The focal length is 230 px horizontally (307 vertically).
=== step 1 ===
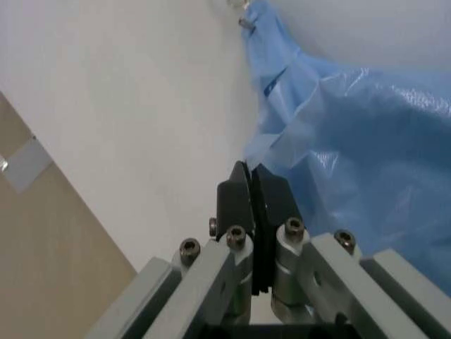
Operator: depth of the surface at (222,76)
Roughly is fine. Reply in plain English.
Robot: The surface at (222,76) sits 245 mm from the camera.
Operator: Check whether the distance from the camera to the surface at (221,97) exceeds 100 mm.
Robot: yep
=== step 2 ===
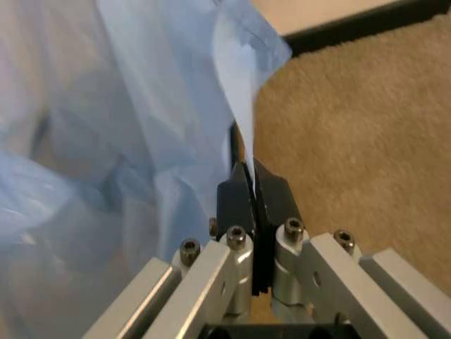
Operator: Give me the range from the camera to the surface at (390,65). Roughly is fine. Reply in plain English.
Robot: Relative to the camera, the surface at (390,65) sits at a depth of 466 mm.
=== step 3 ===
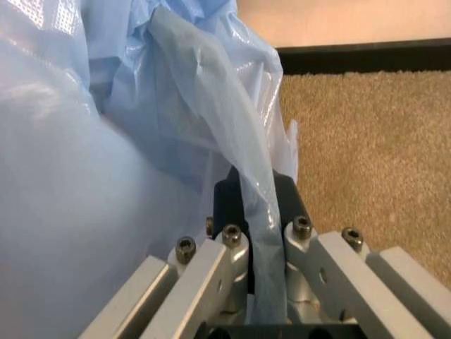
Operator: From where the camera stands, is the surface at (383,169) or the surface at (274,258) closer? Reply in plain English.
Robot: Between the surface at (383,169) and the surface at (274,258), the one closer to the camera is the surface at (274,258).
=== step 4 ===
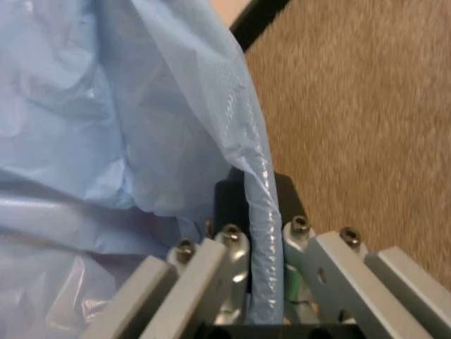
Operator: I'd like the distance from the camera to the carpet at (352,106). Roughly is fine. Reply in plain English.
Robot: The distance between the lens and the carpet at (352,106) is 282 mm.
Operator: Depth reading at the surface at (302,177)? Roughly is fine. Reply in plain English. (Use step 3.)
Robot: The depth of the surface at (302,177) is 394 mm.
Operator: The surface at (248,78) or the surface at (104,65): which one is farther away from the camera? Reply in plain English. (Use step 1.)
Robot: Of the surface at (248,78) and the surface at (104,65), the one with the larger depth is the surface at (104,65).
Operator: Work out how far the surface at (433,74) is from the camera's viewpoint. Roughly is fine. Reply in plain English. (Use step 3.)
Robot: In camera coordinates, the surface at (433,74) has a depth of 402 mm.
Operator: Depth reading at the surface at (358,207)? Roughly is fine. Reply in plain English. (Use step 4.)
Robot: The z-distance from the camera to the surface at (358,207) is 252 mm.
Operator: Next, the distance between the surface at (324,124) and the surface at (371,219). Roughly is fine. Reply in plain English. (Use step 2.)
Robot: Measured point to point, the surface at (324,124) and the surface at (371,219) are 161 mm apart.
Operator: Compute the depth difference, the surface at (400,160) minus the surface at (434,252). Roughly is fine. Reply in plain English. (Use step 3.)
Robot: Relative to the camera, the surface at (400,160) is deeper than the surface at (434,252) by 52 mm.
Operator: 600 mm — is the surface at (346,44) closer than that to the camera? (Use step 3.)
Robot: yep
